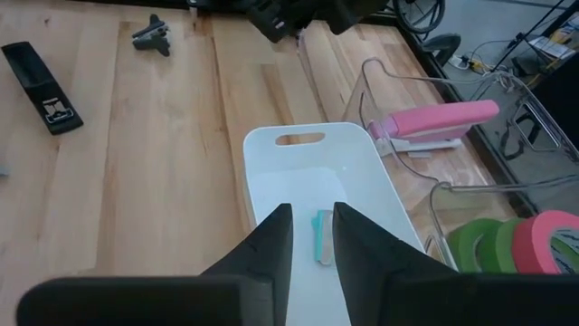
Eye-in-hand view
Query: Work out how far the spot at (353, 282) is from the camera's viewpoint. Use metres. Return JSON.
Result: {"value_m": 0.084}
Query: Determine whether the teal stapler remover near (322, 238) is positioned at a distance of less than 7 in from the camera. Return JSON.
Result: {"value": false}
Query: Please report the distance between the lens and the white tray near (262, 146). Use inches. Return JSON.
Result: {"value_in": 12.0}
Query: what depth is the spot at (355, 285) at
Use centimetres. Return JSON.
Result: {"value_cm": 8.2}
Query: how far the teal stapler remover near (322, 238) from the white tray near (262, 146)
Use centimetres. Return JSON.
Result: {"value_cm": 11.6}
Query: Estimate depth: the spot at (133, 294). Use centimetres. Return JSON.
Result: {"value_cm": 3.5}
